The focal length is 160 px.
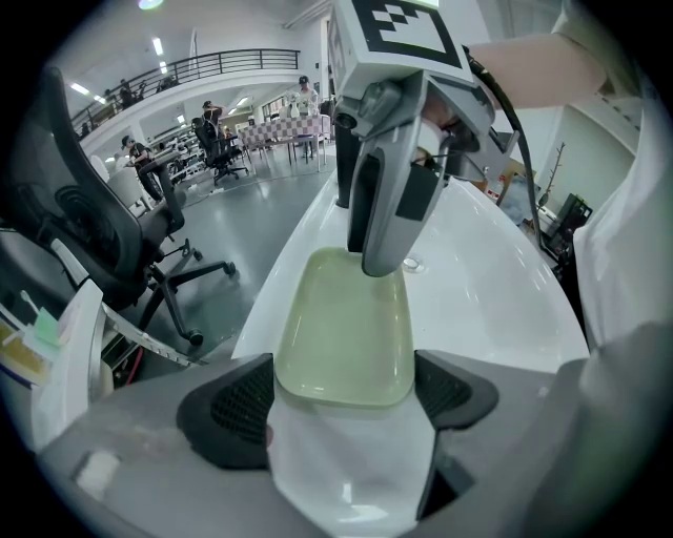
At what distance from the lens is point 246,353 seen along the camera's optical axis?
100 mm

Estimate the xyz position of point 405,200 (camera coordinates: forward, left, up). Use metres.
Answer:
(0.081, -0.036, 0.041)

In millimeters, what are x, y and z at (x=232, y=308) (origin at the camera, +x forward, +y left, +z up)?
(639, 498, -161)

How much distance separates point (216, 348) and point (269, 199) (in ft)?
4.477

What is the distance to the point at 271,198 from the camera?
1394 millimetres

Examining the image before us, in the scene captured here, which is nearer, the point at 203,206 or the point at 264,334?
the point at 264,334

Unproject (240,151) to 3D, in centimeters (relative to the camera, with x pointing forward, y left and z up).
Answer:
(192.1, 162.1, 196.2)

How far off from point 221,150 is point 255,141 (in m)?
0.726

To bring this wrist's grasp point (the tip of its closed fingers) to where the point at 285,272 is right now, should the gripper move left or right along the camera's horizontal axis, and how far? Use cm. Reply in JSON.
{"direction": "left", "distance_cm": 6.2}

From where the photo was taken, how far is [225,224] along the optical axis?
1134mm

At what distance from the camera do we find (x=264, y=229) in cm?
104.4

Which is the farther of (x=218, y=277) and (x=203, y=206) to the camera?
(x=203, y=206)

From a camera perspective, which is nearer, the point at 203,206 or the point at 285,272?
the point at 285,272

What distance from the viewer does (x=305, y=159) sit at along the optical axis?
8.031ft

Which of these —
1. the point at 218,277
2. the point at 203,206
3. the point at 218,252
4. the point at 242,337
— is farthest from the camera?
the point at 203,206

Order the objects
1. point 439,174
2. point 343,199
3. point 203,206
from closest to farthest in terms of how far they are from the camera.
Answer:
point 439,174 → point 343,199 → point 203,206

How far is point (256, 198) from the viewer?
1434mm

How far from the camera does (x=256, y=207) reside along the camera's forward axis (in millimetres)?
1285

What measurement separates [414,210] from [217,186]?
299.7 centimetres

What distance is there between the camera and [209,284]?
28.51 inches

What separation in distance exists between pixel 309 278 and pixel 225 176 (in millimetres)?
3530

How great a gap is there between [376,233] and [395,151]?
0.159ft

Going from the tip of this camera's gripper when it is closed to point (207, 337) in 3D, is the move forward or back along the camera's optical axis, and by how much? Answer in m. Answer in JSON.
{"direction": "forward", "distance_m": 0.425}

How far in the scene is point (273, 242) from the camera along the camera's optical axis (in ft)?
3.117

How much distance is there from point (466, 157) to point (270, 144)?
2.548 metres

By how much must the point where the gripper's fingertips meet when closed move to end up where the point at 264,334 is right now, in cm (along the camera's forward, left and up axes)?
(0.0, 6.7, 0.6)

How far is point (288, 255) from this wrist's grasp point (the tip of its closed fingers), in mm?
110
